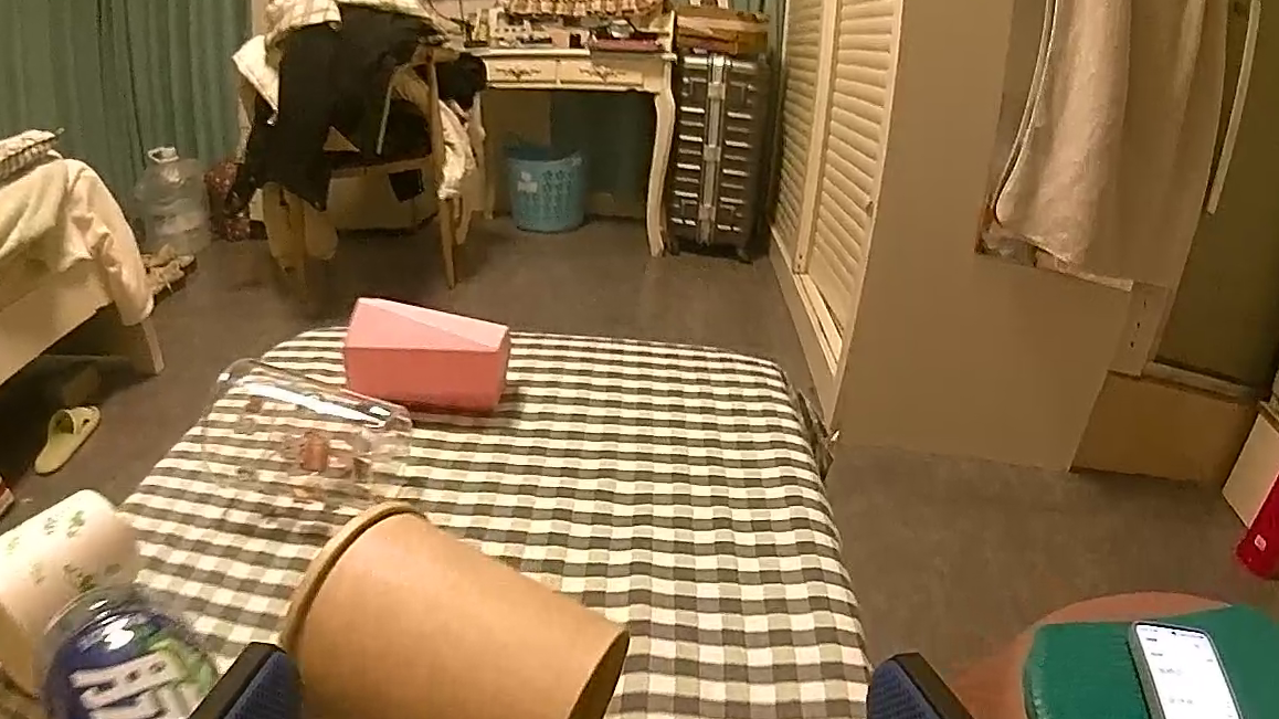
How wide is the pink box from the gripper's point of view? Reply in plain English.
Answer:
Width-wise, the pink box comes in at 5.9 centimetres.
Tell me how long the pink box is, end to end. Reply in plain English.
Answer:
The estimated length of the pink box is 10.0 centimetres.
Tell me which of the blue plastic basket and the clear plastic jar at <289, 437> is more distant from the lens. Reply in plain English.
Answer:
Of the blue plastic basket and the clear plastic jar at <289, 437>, the more remote from the camera is the blue plastic basket.
